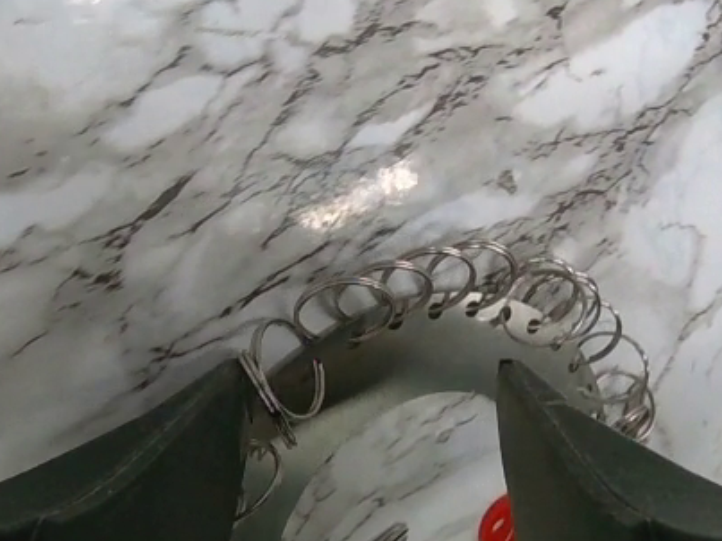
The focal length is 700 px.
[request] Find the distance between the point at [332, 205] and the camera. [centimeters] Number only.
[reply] 15.5
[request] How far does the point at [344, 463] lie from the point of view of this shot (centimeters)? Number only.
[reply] 17.4
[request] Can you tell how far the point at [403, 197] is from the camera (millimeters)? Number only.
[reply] 164
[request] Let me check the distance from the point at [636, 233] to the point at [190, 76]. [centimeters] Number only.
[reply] 13.9
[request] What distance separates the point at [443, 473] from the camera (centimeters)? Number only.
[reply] 19.2
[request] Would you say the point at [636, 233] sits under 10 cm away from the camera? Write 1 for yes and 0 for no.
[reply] 0
